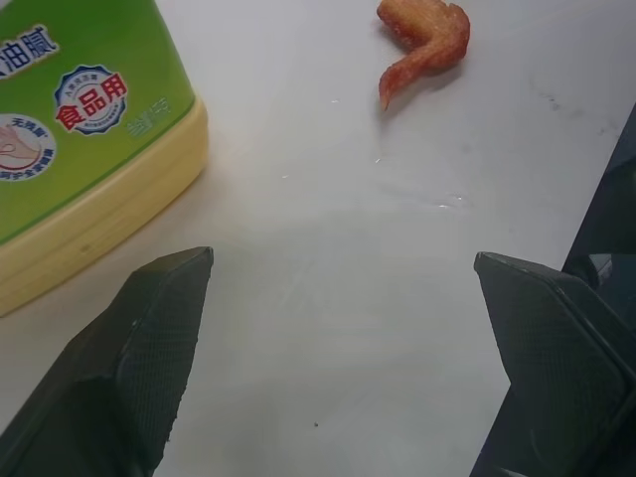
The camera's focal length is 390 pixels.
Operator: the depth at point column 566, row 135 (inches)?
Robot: approx. 7.8 inches
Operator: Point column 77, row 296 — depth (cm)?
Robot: approx. 18.6 centimeters
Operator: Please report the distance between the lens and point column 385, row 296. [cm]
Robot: approx. 16.5 centimeters
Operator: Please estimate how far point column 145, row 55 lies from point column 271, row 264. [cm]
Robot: approx. 9.8 centimeters
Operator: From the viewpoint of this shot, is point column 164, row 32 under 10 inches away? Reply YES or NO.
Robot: YES
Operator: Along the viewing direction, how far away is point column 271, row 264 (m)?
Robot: approx. 0.183 meters
